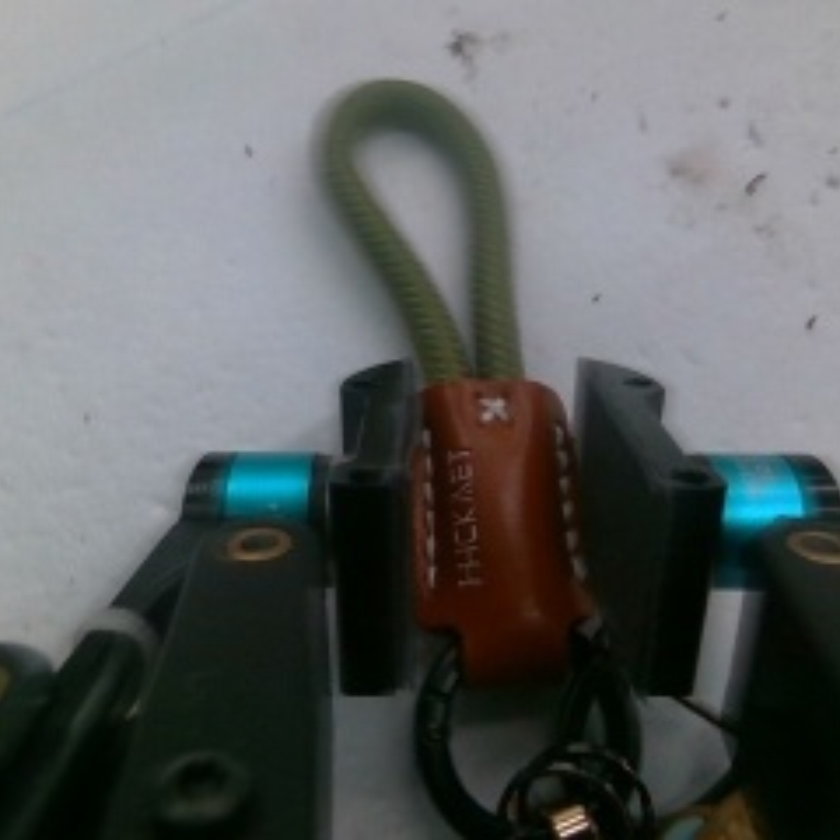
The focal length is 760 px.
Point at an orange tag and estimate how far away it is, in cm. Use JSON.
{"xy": [502, 596], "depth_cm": 8.8}
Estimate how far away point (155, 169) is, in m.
0.139
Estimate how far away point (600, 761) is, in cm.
8.2
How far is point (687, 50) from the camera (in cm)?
15.1
